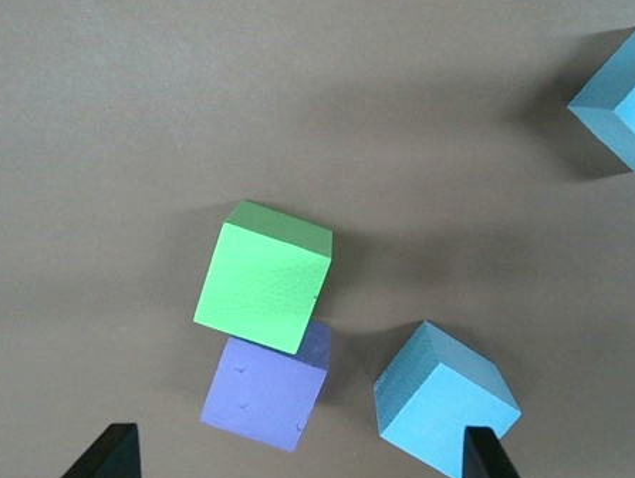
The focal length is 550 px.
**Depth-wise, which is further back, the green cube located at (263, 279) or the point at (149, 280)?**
The point at (149, 280).

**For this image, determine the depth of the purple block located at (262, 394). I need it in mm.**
318 millimeters.

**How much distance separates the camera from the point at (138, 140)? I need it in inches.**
13.4 inches.

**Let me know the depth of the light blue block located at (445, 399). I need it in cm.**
31.4 centimeters.

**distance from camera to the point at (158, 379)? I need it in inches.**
15.1 inches.

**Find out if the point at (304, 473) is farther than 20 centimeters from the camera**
Yes.

